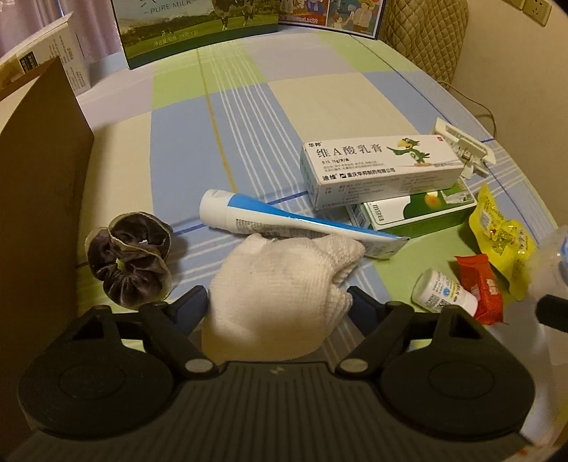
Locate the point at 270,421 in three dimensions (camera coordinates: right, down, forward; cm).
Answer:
(-0.1, 4.0, 4.3)

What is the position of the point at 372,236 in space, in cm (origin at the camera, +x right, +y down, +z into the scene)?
(5.5, 0.6, 14.4)

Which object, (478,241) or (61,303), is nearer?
(61,303)

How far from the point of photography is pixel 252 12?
0.322 metres

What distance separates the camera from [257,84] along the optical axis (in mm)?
281

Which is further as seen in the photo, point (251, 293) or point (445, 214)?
point (445, 214)

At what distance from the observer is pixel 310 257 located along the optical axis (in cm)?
11.9

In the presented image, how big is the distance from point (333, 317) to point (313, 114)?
0.684 feet

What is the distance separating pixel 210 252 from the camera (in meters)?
0.179

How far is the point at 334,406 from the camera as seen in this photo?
4.7 centimetres

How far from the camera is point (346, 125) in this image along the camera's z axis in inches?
9.80

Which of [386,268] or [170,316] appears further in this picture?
[386,268]

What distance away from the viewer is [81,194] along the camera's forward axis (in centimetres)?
19.4

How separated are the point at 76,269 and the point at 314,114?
10.39 inches

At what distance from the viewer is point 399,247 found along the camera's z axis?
0.151 metres

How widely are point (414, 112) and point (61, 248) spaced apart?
1.261ft

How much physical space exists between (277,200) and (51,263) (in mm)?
175

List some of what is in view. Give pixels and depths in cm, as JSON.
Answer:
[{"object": "green box", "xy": [408, 210], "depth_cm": 16.7}, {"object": "crumpled white cloth", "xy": [284, 284], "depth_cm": 11.5}, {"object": "blue-and-white tube", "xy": [277, 220], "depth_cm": 15.3}, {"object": "checked tablecloth", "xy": [248, 117], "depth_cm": 24.8}, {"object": "yellow packet", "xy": [501, 242], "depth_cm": 17.0}, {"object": "white clip", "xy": [461, 149], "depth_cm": 21.2}]
